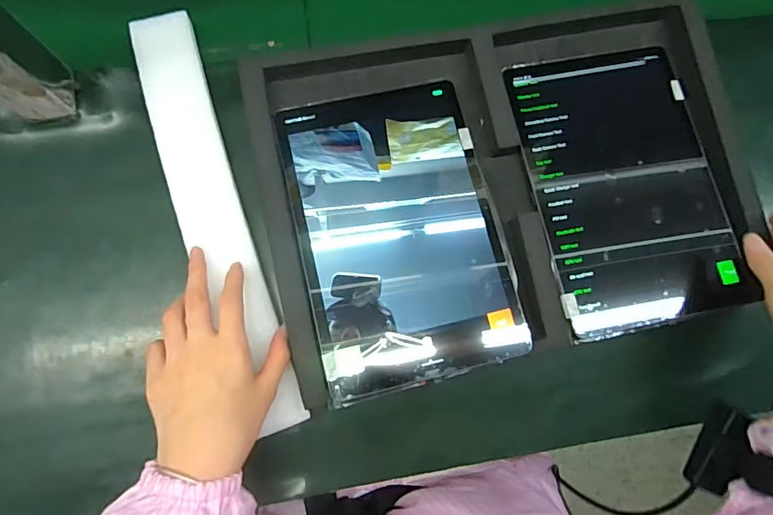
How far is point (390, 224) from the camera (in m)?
0.413
